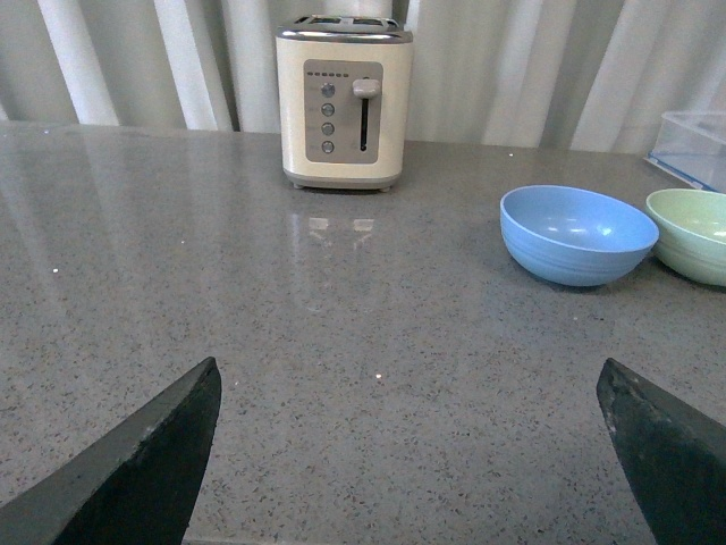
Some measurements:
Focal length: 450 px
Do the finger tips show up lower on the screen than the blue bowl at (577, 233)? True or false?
True.
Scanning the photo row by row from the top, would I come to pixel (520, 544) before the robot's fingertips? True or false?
False.
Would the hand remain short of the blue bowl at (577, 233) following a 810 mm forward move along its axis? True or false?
False.
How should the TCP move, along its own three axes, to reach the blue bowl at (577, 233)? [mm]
Using the gripper's own axes, the move from the fingertips to the blue bowl at (577, 233) is 212 mm right, 120 mm down and 345 mm forward.
